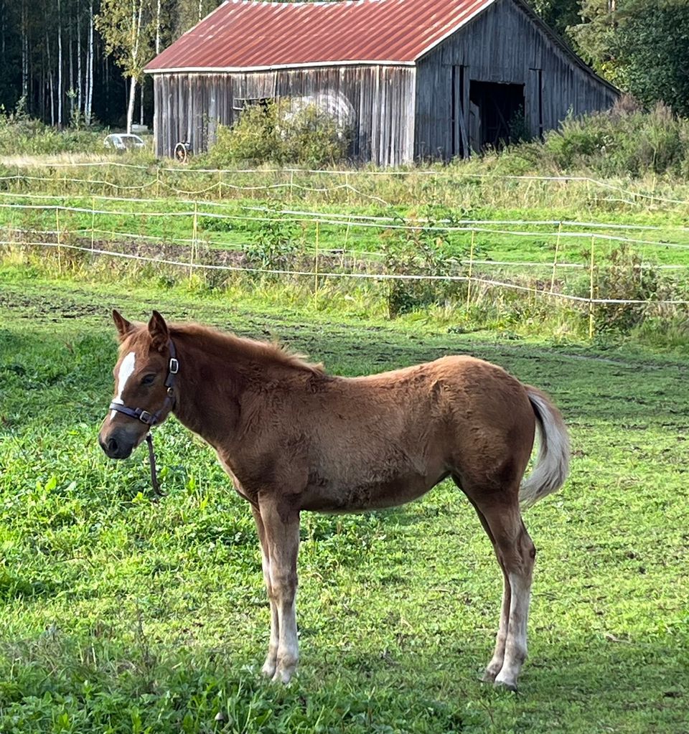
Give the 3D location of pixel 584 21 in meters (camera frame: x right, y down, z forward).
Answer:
(10.71, -15.41, 49.94)

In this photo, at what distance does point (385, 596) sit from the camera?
6.59 meters

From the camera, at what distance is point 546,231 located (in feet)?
71.1

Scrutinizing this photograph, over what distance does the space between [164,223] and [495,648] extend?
61.7ft

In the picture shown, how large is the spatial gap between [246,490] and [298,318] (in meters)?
11.2

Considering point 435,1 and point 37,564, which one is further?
point 435,1

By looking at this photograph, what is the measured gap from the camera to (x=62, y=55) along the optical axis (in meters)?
64.1

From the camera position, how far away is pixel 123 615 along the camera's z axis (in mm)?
6328

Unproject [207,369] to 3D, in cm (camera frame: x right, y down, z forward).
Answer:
(-66, 1, 539)

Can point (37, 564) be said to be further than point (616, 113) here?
No

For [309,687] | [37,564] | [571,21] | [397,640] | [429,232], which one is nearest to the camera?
[309,687]

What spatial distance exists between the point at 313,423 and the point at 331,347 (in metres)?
8.59

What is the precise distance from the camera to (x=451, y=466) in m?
5.35

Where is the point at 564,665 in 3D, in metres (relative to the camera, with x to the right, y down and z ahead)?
(1.09, 1.48, 5.53)

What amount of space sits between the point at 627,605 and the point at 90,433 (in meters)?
4.69

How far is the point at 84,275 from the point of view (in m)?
19.9

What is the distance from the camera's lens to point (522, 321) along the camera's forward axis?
609 inches

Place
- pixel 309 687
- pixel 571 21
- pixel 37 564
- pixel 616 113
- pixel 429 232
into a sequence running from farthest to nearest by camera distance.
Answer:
pixel 571 21 → pixel 616 113 → pixel 429 232 → pixel 37 564 → pixel 309 687

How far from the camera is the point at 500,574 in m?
6.84

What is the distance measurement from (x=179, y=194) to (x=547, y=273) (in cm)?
1311

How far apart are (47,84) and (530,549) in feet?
214

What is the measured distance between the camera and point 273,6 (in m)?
40.8

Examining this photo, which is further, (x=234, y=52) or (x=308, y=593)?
(x=234, y=52)
